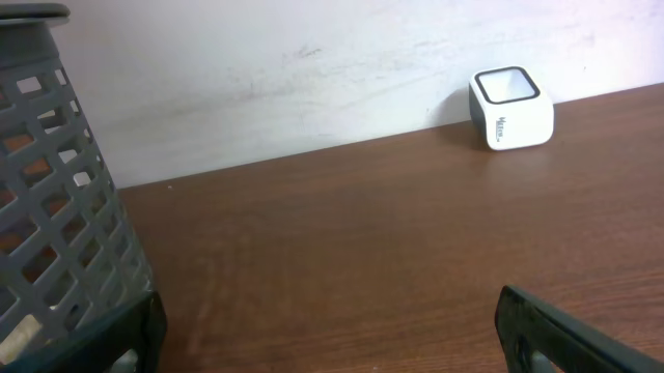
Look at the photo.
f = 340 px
The grey plastic basket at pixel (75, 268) has a depth from the camera of 230 mm.
In the left-right direction, the grey plastic basket is displaced from the claw by 178 mm left.
